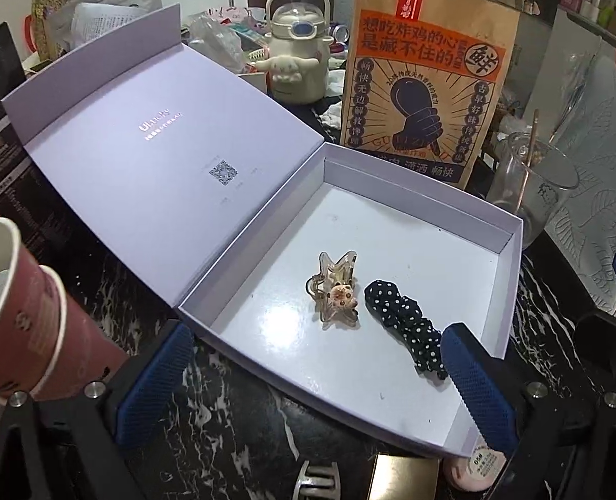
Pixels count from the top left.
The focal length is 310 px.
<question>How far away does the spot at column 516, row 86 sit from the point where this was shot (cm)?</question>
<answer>154</answer>
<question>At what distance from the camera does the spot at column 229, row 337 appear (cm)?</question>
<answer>25</answer>
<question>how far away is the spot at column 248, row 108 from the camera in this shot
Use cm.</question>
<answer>29</answer>
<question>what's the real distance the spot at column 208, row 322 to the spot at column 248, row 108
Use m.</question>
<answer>0.21</answer>
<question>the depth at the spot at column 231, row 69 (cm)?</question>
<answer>37</answer>
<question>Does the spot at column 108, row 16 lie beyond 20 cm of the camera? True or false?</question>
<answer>True.</answer>
